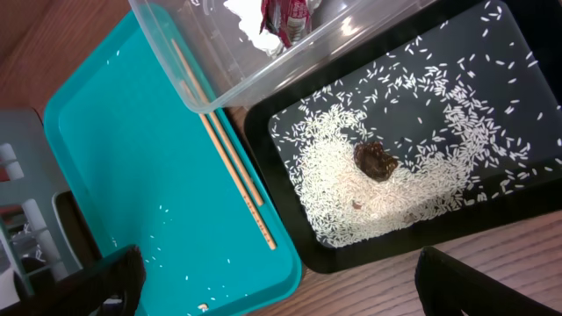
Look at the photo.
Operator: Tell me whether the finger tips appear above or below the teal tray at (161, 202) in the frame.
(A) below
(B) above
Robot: (A) below
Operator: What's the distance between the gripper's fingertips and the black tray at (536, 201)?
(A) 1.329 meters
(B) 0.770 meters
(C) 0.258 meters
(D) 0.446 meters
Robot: (C) 0.258 meters
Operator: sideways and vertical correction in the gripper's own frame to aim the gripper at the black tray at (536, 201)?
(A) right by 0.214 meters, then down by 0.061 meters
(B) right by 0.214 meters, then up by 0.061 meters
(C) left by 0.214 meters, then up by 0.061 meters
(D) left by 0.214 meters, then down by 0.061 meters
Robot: (A) right by 0.214 meters, then down by 0.061 meters
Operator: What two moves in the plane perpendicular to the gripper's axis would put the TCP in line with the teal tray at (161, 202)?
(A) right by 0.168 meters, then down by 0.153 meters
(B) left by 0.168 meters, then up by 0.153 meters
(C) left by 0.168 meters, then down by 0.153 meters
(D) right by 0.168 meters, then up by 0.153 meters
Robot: (C) left by 0.168 meters, then down by 0.153 meters
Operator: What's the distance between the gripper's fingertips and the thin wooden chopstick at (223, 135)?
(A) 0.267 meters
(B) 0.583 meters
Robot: (A) 0.267 meters
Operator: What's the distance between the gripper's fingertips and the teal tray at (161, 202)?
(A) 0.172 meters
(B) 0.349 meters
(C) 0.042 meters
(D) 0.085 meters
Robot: (B) 0.349 meters
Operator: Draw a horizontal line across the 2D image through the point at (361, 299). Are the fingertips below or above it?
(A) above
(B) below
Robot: (A) above
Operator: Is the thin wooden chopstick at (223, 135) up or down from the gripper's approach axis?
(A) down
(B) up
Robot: (A) down
